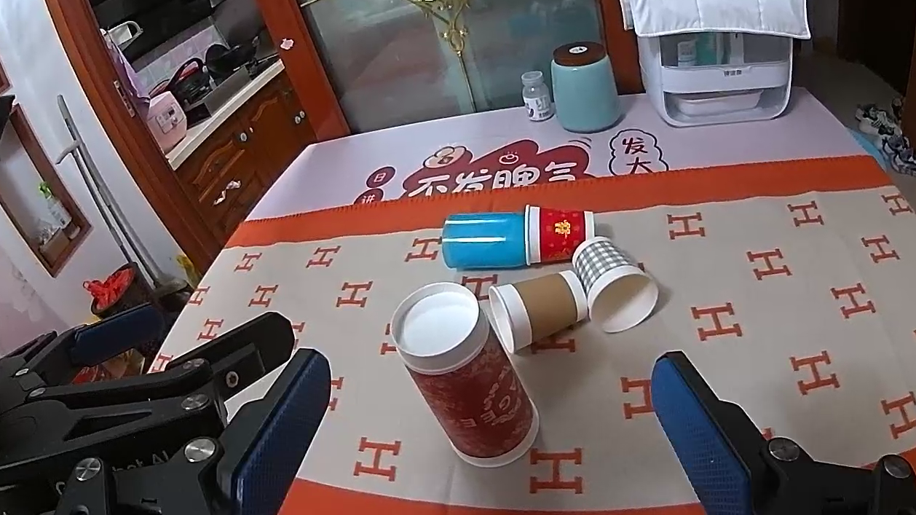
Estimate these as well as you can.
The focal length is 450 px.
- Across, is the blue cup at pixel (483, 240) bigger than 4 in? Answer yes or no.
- no
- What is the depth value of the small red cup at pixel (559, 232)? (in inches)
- 19.6 in
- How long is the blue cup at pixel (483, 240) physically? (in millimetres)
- 100 mm
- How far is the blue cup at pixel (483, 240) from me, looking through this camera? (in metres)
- 0.521 m
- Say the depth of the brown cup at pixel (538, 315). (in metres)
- 0.421 m
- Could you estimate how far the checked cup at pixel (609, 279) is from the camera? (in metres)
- 0.410 m
